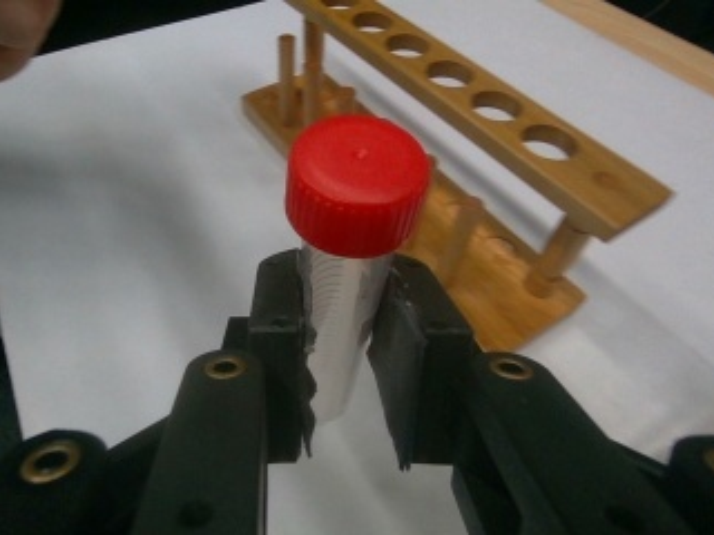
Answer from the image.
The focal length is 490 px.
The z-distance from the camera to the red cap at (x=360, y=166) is 2.3 in.
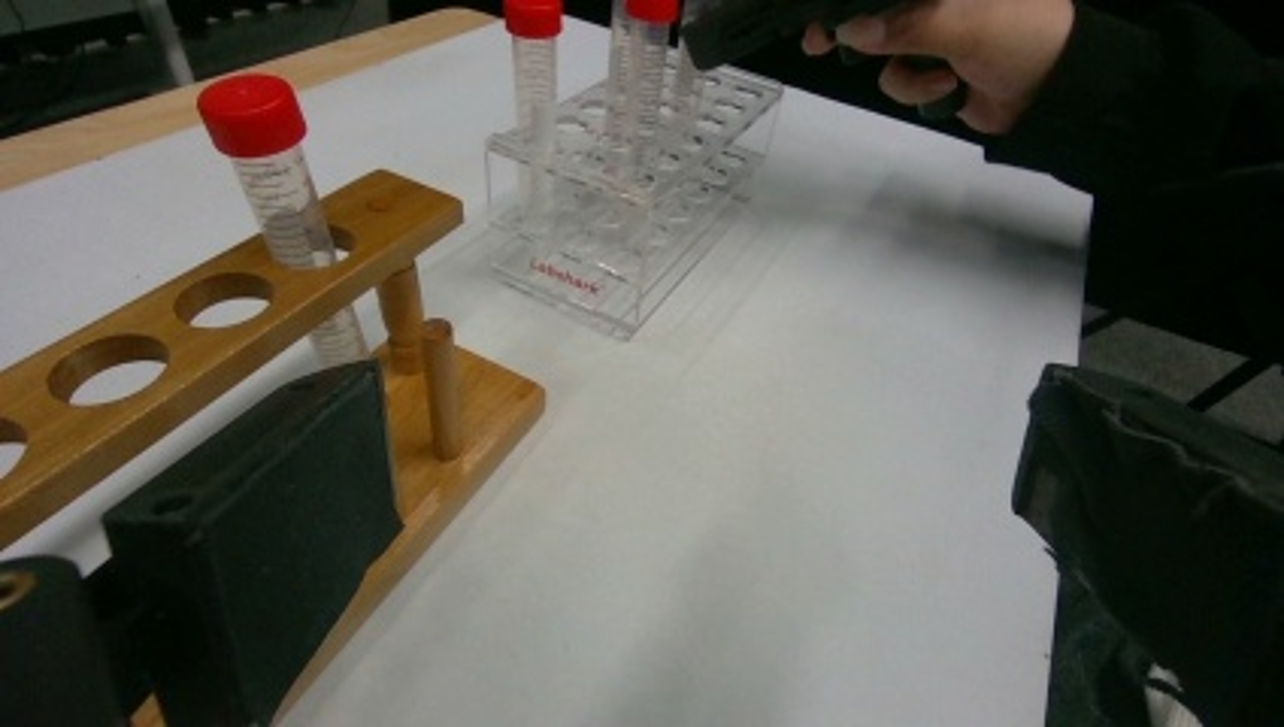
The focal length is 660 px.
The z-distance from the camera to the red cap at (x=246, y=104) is 5.8 in.
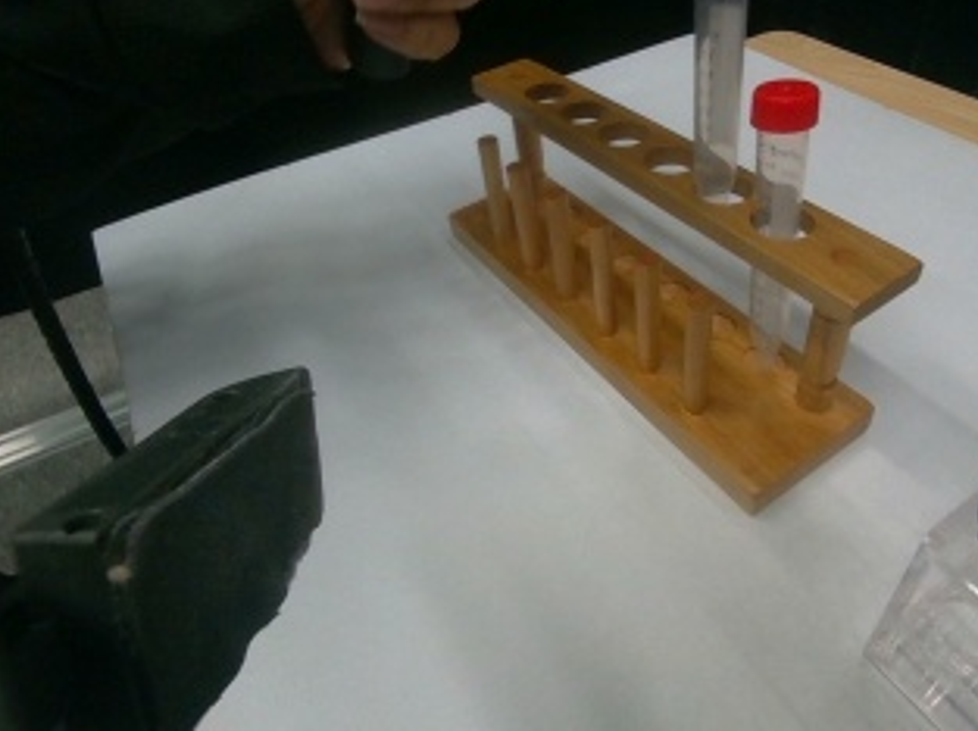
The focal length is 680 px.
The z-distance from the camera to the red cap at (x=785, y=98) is 8.2 in.
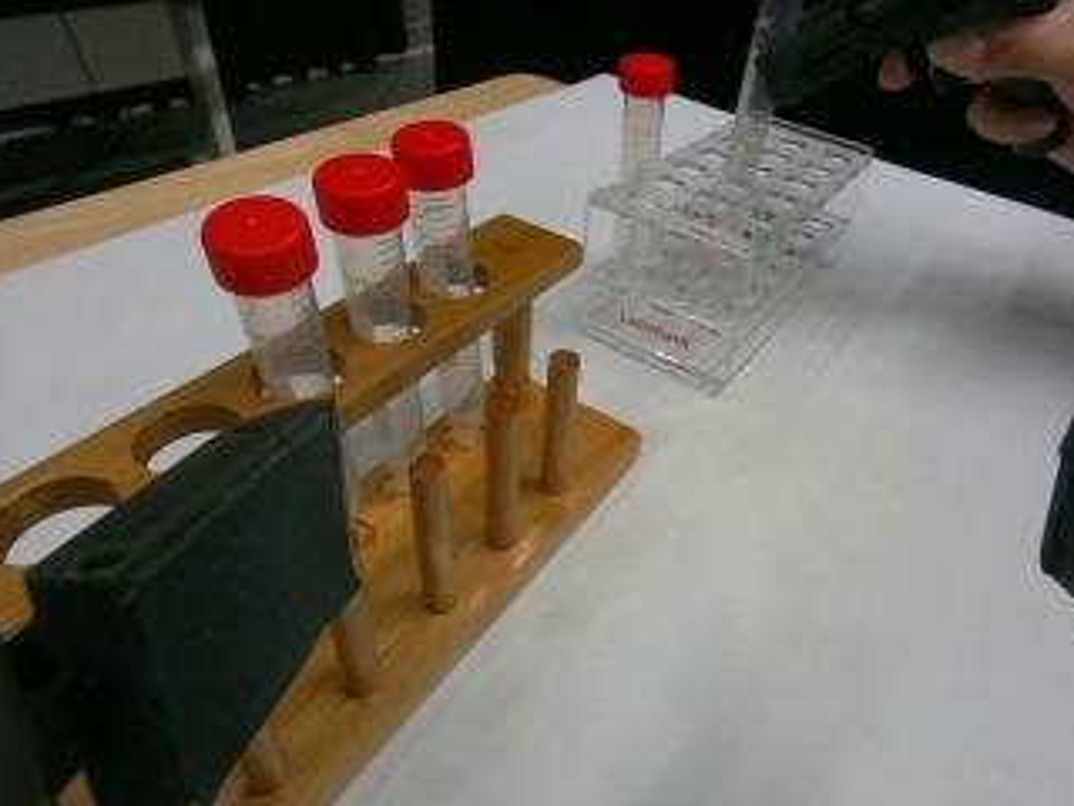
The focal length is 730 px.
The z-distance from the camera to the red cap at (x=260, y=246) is 5.6 in.
